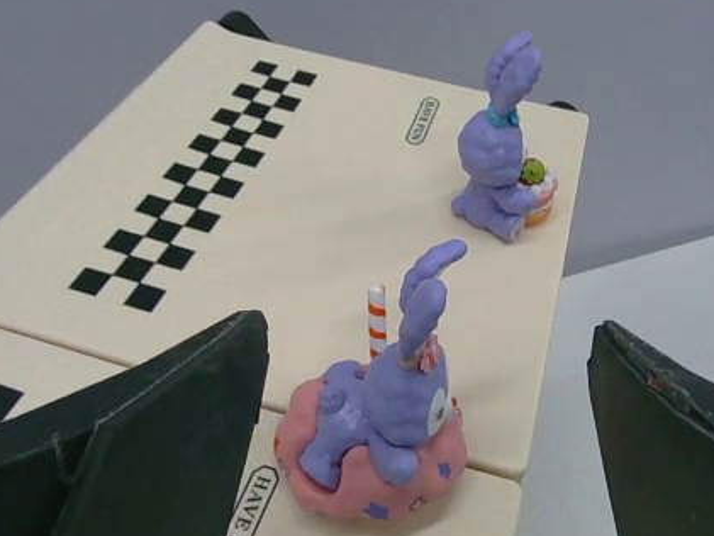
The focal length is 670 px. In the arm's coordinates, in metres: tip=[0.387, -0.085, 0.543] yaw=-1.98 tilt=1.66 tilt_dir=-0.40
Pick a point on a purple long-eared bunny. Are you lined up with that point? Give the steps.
Purple long-eared bunny: pixel (389, 407)
Where the gripper would land if it went straight down: (404, 469)
Error right in the image: about -0.007 m
Error up in the image: about 0.011 m
Image right, in the arm's axes = (cos(yaw), sin(yaw)) = (cos(-1.98), sin(-1.98)) = (-0.398, -0.917)
Image up, in the arm's axes = (-sin(yaw), cos(yaw)) = (0.917, -0.398)
Move = error right * image right + error up * image up = -0.007 * (-0.398, -0.917) + 0.011 * (0.917, -0.398) = (0.013, 0.002) m
Target = tip + move = (0.387, -0.085) + (0.013, 0.002) = (0.400, -0.083) m
Distance to move = sqrt(0.013^2 + 0.002^2) = 0.013 m
Lined up (within 0.02 m)? 0.013 < 0.02, so yes
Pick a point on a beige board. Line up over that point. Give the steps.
Beige board: pixel (343, 201)
Where the gripper would land if it went straight down: (404, 469)
Error right in the image: about -0.036 m
Error up in the image: about 0.151 m
Image right, in the arm's axes = (cos(yaw), sin(yaw)) = (cos(-1.98), sin(-1.98)) = (-0.398, -0.917)
Image up, in the arm's axes = (-sin(yaw), cos(yaw)) = (0.917, -0.398)
Move = error right * image right + error up * image up = -0.036 * (-0.398, -0.917) + 0.151 * (0.917, -0.398) = (0.153, -0.027) m
Target = tip + move = (0.387, -0.085) + (0.153, -0.027) = (0.540, -0.112) m
Distance to move = sqrt(0.153^2 + (-0.027)^2) = 0.155 m
Lined up before moving (within 0.02 m)? 0.155 >= 0.02, so no
